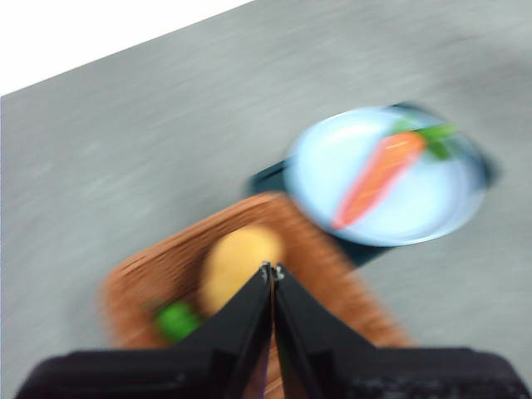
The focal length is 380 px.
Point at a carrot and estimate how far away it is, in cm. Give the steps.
Location: (397, 151)
Endpoints: (364, 169), (387, 189)
Apparent span = √((387 - 364)² + (189 - 169)²) = 30 px
Actual span ≈ 3.8 cm
Depth = focal length × actual span / apparent span = 380 × 3.8 / 30 = 48.1 cm
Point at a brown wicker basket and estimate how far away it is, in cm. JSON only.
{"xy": [158, 276], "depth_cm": 36.3}
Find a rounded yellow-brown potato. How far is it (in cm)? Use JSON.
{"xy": [235, 258], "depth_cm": 33.1}
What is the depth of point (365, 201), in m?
0.437
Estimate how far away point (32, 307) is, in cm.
39.8
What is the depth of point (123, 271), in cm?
34.4
